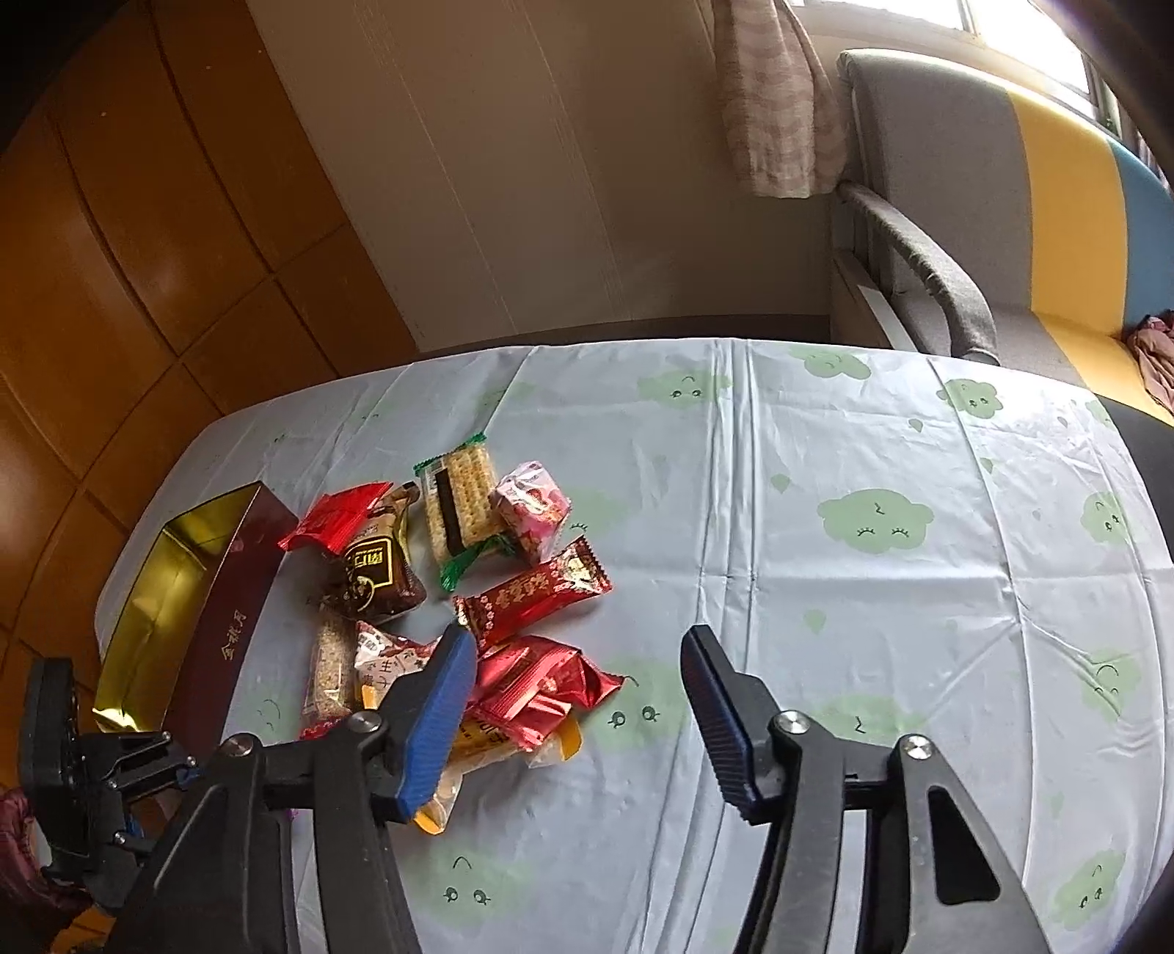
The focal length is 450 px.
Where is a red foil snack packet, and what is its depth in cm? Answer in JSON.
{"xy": [503, 610], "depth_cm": 22.1}
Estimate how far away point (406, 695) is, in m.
0.085
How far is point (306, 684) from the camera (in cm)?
24.2
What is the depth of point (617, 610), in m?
0.223
